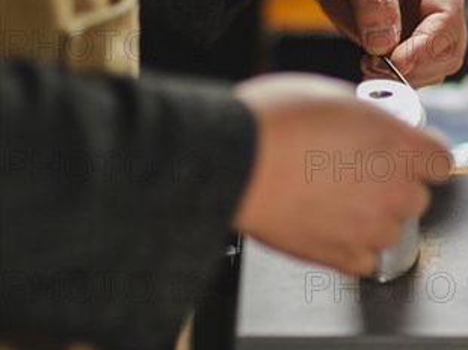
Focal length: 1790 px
[request] depth from camera for the white spool at 414,118
[reply] ~35.7 inches
[request] Say how far the point at 366,135 is from the white spool at 414,118.
[reply] ~2.6 inches
[request] What's the extra depth of the point at 378,18 beyond the point at 366,135?
[reply] ~8.9 inches
[request] Not the pixel distance, the real one: how far is the point at 49,32 from the point at 83,252?
[reply] ~6.0 inches
[request] the point at 83,252 further than 20 inches from cam
Answer yes or no.
[reply] yes
